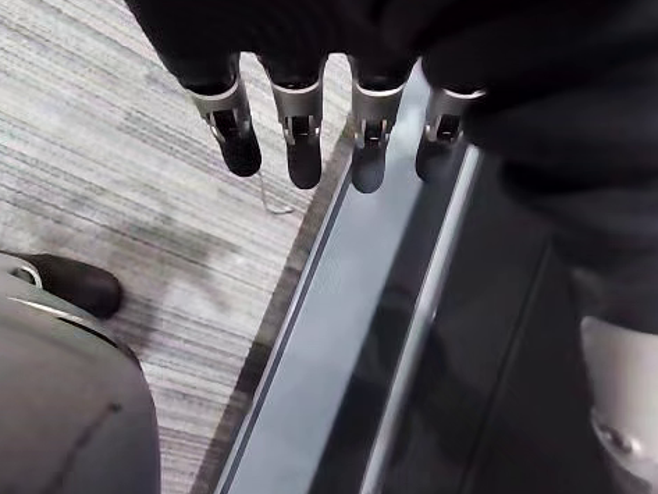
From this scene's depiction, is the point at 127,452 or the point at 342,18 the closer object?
the point at 342,18

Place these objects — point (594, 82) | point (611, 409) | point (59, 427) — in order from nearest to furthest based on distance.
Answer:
point (594, 82) < point (611, 409) < point (59, 427)

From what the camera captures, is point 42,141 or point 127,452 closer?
point 127,452

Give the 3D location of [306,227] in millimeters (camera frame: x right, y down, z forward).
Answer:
(-31, -27, 620)

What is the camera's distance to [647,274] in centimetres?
6.7

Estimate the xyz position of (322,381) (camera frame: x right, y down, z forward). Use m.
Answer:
(-0.007, 0.158, 0.484)

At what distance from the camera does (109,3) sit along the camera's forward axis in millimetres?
556

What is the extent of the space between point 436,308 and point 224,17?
1.641 ft

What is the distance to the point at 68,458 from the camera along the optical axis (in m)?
0.125

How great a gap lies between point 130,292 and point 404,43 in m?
0.540

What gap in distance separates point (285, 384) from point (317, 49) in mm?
432

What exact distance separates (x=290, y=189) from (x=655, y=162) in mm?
572

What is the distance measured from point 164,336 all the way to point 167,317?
23mm

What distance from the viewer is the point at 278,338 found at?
1.554ft

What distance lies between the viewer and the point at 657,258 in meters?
0.065

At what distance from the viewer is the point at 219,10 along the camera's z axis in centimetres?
7.8

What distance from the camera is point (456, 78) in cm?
7.2

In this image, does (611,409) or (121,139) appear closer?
(611,409)

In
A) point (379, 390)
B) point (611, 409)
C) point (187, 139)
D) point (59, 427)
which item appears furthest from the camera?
point (187, 139)

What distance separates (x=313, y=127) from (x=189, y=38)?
0.073 meters

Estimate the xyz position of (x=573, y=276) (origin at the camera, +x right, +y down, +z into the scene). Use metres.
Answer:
(0.048, 0.006, 0.080)

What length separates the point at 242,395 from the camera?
566mm

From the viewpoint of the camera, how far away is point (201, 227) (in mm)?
572
